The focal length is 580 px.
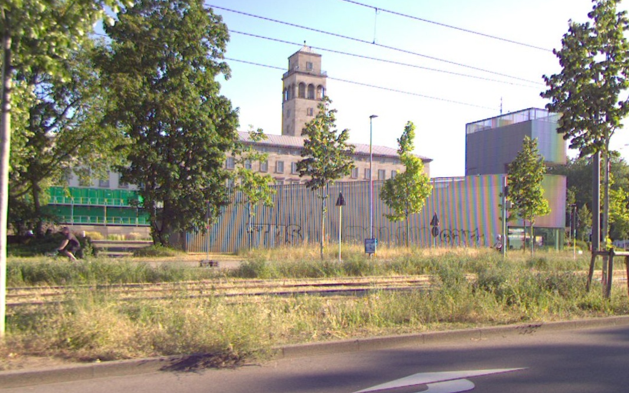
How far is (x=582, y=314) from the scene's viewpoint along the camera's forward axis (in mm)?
8953

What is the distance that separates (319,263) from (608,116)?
31.4ft

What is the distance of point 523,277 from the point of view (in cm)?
1126

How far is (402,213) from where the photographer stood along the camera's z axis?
1909 inches

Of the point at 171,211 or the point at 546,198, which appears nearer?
the point at 171,211

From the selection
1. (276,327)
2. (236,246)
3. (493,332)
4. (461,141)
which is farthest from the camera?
(461,141)

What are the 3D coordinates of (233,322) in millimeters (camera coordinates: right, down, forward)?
(-899, 1356, 6423)

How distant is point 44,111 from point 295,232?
18.8m

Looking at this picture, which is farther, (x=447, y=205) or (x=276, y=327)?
(x=447, y=205)

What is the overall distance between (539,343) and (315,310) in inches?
142

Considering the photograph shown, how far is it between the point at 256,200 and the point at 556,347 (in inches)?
1446

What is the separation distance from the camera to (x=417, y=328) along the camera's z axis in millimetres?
7331

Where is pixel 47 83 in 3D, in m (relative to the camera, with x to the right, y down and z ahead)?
(-21.56, -8.71, 47.64)

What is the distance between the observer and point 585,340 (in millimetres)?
7344

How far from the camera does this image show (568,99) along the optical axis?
11.5 m

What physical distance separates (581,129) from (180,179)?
25836 mm

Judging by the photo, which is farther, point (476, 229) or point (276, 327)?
point (476, 229)

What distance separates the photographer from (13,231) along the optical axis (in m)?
33.6

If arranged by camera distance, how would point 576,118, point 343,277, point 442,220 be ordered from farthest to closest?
point 442,220 → point 343,277 → point 576,118

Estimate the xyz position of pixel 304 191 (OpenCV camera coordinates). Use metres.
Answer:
(-0.76, -0.34, 44.66)

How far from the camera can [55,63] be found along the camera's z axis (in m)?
6.28

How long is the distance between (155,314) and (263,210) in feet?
115

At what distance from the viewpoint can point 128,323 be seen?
22.8 ft
